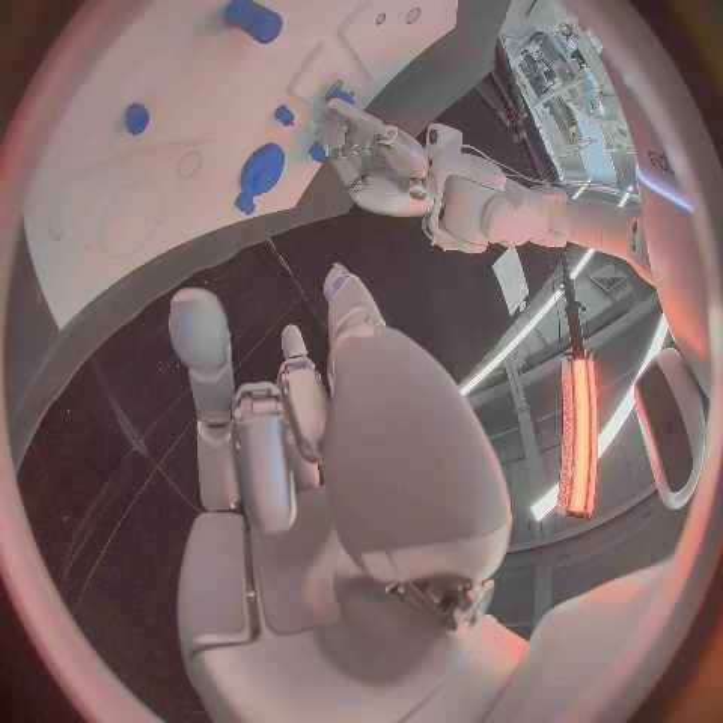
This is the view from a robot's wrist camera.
<question>Estimate how far from the lens the point at (207, 276) is. A rough figure will do. Tell me briefly.</question>
<answer>Somewhere near 0.62m.</answer>
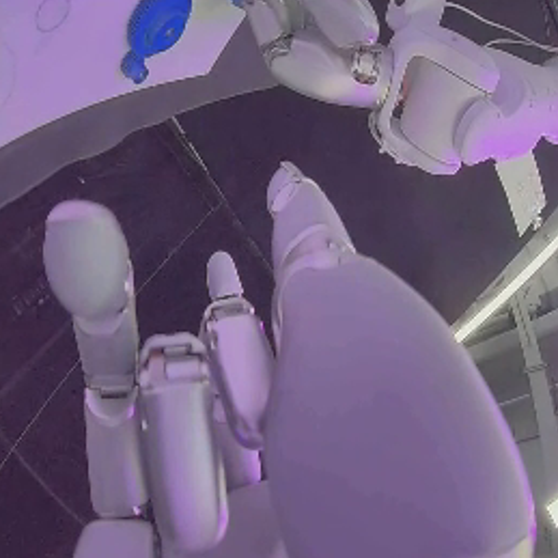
<question>Estimate how far from the lens the point at (266, 128) is. A rough figure will do. Tell me briefly.</question>
<answer>Somewhere near 0.97m.</answer>
